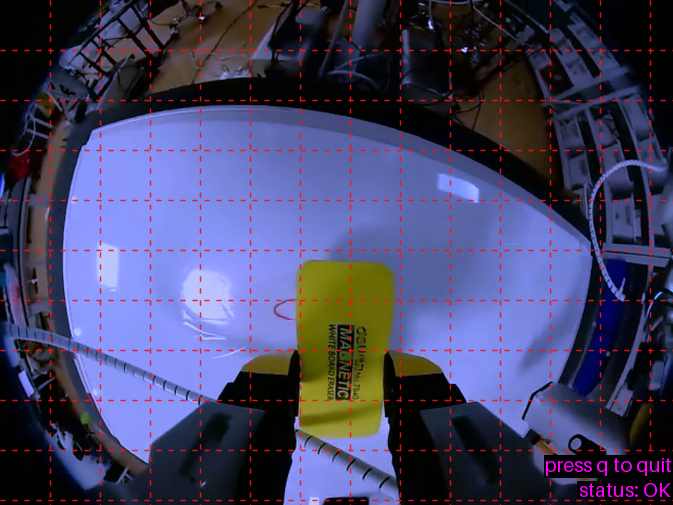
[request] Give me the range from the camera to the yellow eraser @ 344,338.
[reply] 103 mm
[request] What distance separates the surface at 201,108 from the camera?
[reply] 141 mm
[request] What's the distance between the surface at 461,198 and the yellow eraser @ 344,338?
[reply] 155 mm
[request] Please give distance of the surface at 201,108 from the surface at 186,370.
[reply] 248 mm
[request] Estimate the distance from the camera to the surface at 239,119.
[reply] 147 mm
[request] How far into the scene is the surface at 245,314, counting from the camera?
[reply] 157 mm
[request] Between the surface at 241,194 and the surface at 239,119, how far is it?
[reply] 70 mm
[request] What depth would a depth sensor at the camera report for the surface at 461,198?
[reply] 171 mm
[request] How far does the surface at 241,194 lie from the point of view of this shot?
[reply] 152 mm
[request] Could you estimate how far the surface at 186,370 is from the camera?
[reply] 153 mm
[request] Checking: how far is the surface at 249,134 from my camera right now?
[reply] 149 mm
